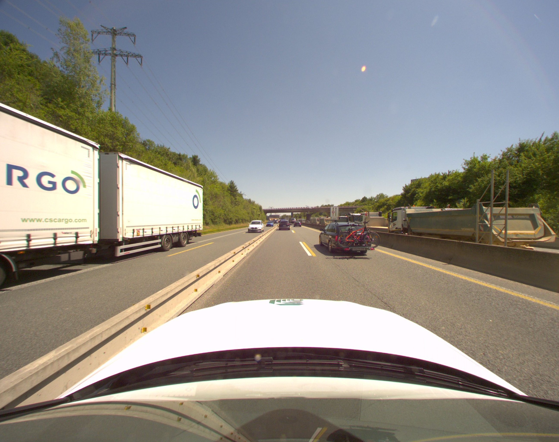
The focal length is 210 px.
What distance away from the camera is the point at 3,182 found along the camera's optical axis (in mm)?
4433

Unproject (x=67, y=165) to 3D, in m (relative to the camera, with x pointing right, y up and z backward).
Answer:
(-5.93, 1.46, -5.74)

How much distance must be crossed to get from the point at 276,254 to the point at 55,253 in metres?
6.99

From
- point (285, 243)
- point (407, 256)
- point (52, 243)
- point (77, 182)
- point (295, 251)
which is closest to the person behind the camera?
point (52, 243)

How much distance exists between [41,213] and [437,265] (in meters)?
11.2

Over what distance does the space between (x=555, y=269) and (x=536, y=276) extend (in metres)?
0.36

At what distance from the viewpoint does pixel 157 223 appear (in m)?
9.89

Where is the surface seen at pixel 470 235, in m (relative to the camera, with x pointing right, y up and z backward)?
(9.07, -0.75, -10.13)

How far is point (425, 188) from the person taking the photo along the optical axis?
52886mm

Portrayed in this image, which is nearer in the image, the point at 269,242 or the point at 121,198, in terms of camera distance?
the point at 121,198

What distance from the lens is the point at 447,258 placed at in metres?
7.57

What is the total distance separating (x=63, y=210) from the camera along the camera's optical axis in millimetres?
5655

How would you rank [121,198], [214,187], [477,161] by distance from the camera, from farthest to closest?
[214,187], [477,161], [121,198]

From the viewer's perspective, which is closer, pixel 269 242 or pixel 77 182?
pixel 77 182

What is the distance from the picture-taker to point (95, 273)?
242 inches

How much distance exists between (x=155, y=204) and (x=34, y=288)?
539 cm

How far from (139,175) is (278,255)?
21.8 ft

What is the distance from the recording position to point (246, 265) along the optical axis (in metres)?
7.11

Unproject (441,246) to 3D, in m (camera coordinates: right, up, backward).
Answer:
(6.10, -1.02, -8.07)

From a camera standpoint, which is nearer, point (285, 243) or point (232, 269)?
point (232, 269)

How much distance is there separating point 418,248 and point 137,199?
12218mm

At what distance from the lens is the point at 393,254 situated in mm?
9054

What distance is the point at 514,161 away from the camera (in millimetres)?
33041
